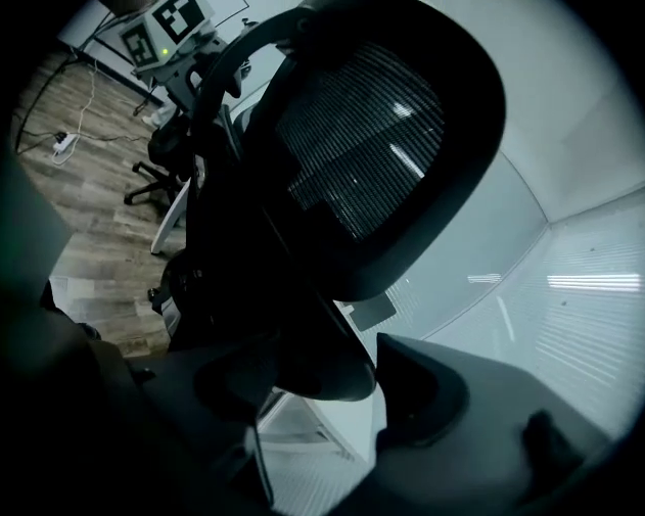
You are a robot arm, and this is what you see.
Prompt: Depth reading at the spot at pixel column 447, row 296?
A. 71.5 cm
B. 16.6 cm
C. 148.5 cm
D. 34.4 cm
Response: A.

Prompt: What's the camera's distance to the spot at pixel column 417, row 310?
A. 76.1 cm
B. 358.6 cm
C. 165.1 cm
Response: A.

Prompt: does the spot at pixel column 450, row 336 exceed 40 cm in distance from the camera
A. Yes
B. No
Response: A.

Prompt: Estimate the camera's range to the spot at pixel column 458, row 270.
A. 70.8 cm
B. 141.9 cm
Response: A.

